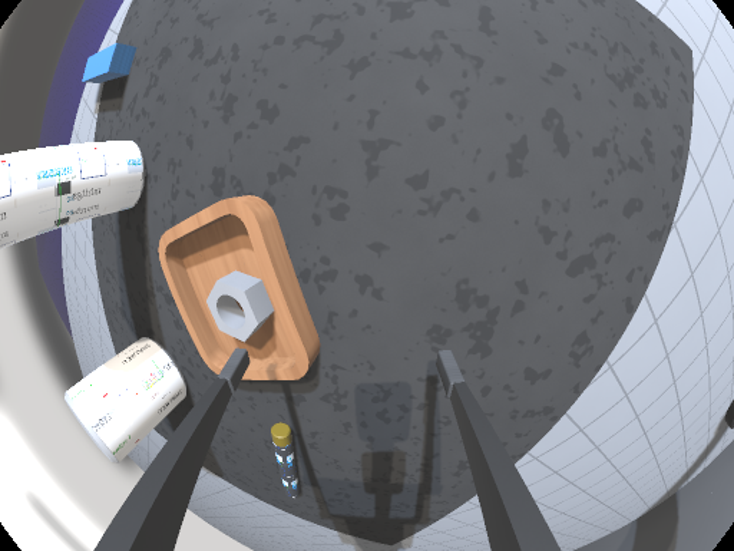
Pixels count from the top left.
Query: Measure how far the marker at (x=286, y=458) and the tray at (x=232, y=254) are from each other. No need to be exact. Answer in a sentence.
Result: It's about 17 cm.
Query: I wonder if the marker at (x=286, y=458) is further away from the camera than the nut at (x=230, y=309). Answer yes or no.
Result: yes
Query: From where this photo was taken, how far away is the can at (x=86, y=191)? No need to be exact. Tell me briefly.
Result: Approximately 10 cm.
Query: I want to know how far the tray at (x=232, y=254) is from the camera. No need to be exact. Tell me briefly.
Result: Looks like 14 cm.
Query: What depth would a depth sensor at the camera report for point (x=306, y=494)? No need to be exact. Answer in a sentence.
Result: Its depth is about 24 cm.
Query: What's the distance to point (x=70, y=238) from the camera position? No need to be exact. Answer in a sentence.
Result: Its depth is about 21 cm.
Query: Give me the depth of point (x=79, y=195). No need to be exact. Answer in a sentence.
Result: It's roughly 9 cm from the lens.
Query: in the picture how much farther away point (x=357, y=401) is than point (x=354, y=247)
No need to be exact. Answer in a sentence.
Result: Point (x=357, y=401) sits 3 cm further back.
